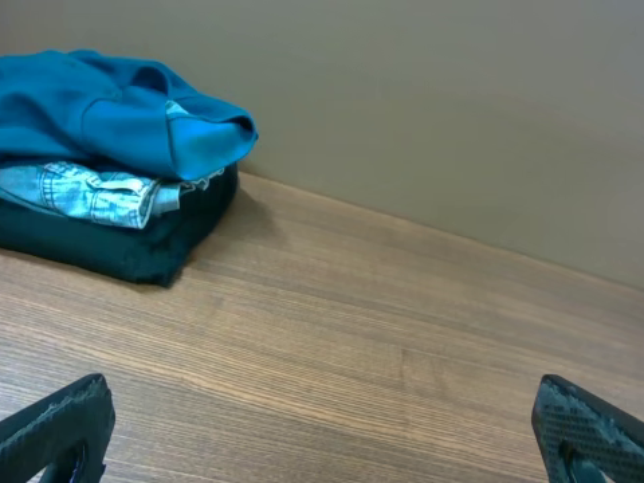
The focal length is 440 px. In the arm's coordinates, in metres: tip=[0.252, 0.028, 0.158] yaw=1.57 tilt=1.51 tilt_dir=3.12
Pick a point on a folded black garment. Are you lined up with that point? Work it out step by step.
Folded black garment: at (98, 235)
Spot straight below the gripper: below the picture
Error right in the picture ≈ -0.155 m
Error up in the picture ≈ 0.252 m
Picture right, in the arm's axes = (cos(yaw), sin(yaw)) = (cos(1.57), sin(1.57)) = (0.001, 1.000)
Picture up, in the arm's axes = (-sin(yaw), cos(yaw)) = (-1.000, 0.001)
Move = error right · picture right + error up · picture up = -0.155 · (0.001, 1.000) + 0.252 · (-1.000, 0.001) = (-0.252, -0.155) m
Target = tip + move = (0.252, 0.028) + (-0.252, -0.155) = (0.000, -0.127) m
Length of the move = √((-0.252)² + (-0.155)²) = 0.296 m
Lined up (within 0.02 m)? 0.296 ≥ 0.02, so no
